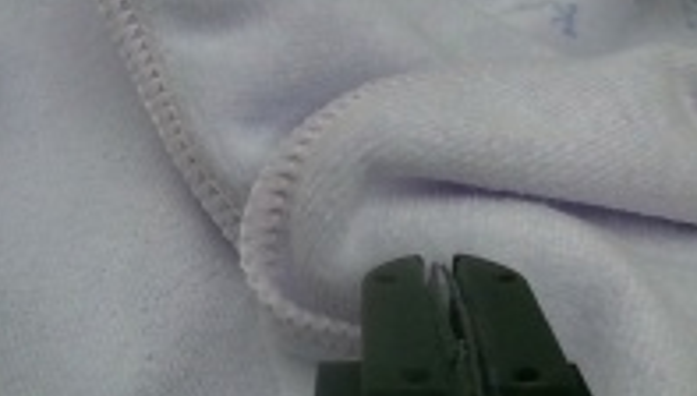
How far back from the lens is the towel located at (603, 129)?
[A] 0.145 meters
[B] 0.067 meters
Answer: A
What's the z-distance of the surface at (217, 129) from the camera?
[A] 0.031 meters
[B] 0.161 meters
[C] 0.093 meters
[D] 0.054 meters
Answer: B
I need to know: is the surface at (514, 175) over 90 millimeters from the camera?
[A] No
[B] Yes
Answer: B
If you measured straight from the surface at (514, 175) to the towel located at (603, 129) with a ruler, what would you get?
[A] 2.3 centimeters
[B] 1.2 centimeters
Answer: A
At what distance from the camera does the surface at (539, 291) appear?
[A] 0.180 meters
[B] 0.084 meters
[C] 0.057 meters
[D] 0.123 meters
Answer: D
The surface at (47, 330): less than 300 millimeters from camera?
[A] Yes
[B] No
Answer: A
